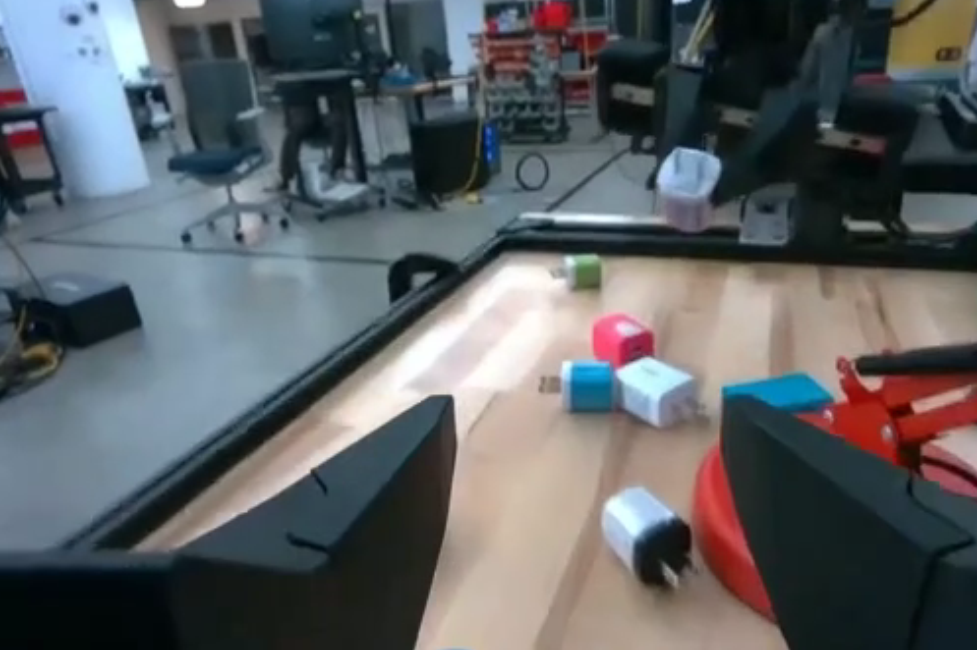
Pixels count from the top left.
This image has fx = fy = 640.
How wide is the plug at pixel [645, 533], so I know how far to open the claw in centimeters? 3.3 cm
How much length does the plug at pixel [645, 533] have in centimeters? 4.7 cm
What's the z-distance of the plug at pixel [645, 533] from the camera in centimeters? 28.9 cm
